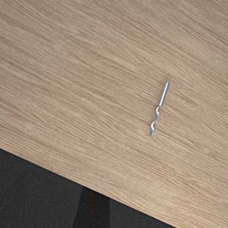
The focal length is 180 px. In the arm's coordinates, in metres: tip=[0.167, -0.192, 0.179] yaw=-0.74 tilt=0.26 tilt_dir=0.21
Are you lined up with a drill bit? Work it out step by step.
Drill bit: at (158, 108)
Spot straight below the gripper: (116, 112)
Offset right in the picture ≈ 0.081 m
Offset up in the picture ≈ 0.005 m
Picture right, in the arm's axes = (cos(yaw), sin(yaw)) = (cos(-0.74), sin(-0.74)) = (0.738, -0.674)
Picture up, in the arm's axes = (-sin(yaw), cos(yaw)) = (0.674, 0.738)
Move = offset right × picture right + offset up × picture up = 0.081 × (0.738, -0.674) + 0.005 × (0.674, 0.738) = (0.063, -0.051) m
New position = tip + move = (0.167, -0.192) + (0.063, -0.051) = (0.230, -0.243) m
Distance to move = √(0.063² + (-0.051)²) = 0.081 m
Lined up (within 0.02 m)? 0.081 ≥ 0.02, so no
